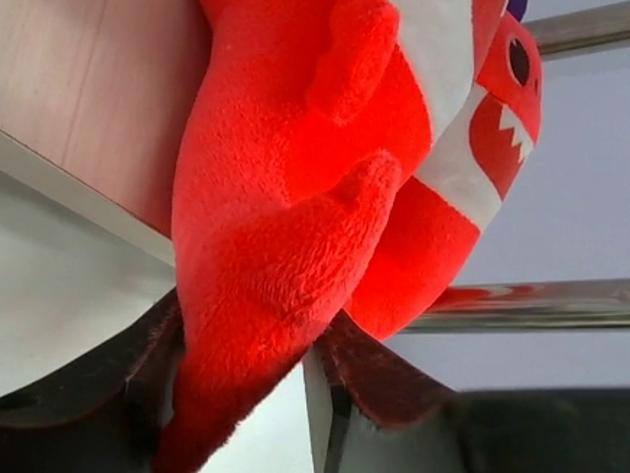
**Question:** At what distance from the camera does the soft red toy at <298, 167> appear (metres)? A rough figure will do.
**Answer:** approx. 0.12 metres

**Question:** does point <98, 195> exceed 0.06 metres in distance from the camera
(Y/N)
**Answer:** Y

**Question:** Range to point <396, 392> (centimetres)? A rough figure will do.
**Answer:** approx. 8 centimetres

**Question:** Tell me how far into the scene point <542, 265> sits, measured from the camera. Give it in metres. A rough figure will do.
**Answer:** approx. 0.61 metres

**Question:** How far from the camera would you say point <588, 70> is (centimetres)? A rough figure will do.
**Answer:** approx. 63 centimetres

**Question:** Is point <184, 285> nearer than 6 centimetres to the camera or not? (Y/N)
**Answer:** N

